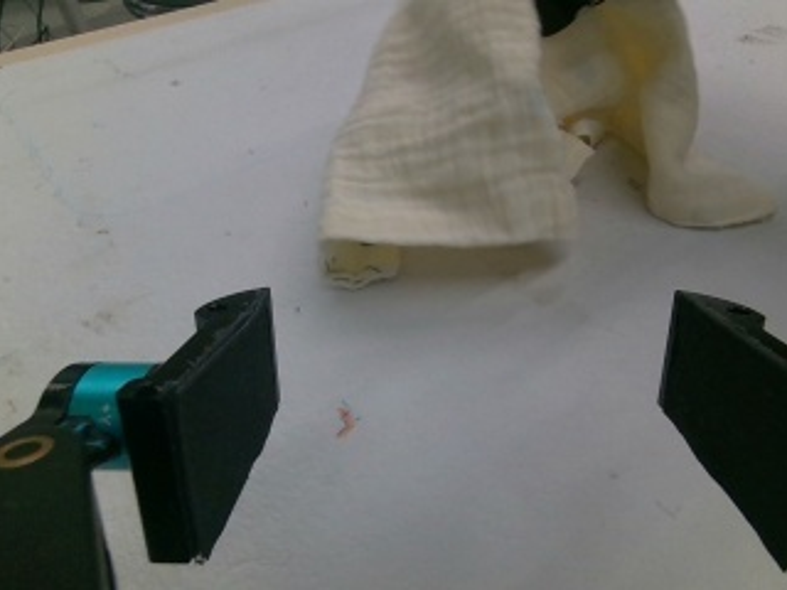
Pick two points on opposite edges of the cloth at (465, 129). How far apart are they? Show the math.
True size ≈ 16.5 cm
Edge pixels: (333, 151), (697, 92)
Size in pixels = sqrt((697 - 333)^2 + (151 - 92)^2) = 369 px
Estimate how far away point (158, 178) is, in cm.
27.0
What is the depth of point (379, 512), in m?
0.159
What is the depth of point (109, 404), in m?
0.075
